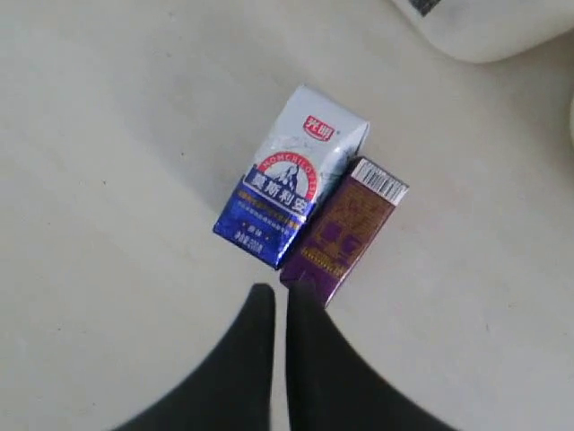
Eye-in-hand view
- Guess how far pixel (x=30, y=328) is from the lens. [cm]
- Maybe 30.6 cm.
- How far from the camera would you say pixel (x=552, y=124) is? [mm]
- Its depth is about 289 mm.
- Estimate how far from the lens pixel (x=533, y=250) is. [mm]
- 289 mm or so.
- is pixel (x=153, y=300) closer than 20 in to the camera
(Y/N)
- Y
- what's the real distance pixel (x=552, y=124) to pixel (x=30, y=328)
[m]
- Roughly 0.373 m.
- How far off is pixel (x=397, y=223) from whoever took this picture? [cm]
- Pixel (x=397, y=223) sits about 29.3 cm away.
